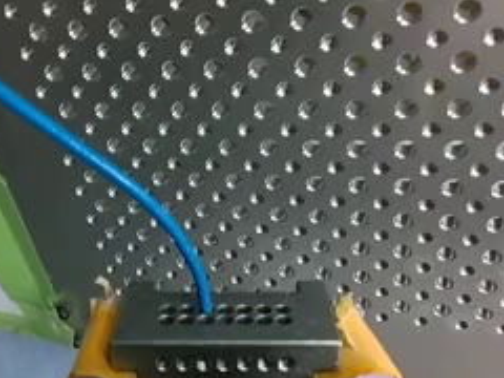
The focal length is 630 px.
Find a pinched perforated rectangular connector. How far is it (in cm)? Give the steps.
Location: (259, 345)
Opposite edges: (114, 334), (339, 334)
Size in pixels = 339 − 114 = 225 px
Actual size ≈ 4.4 cm
Distance from the camera = focal length × actual size / size in pixels = 630 × 4.4 / 225 = 12.3 cm
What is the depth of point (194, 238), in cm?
34.8
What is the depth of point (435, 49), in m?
0.242
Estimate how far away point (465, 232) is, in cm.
29.6
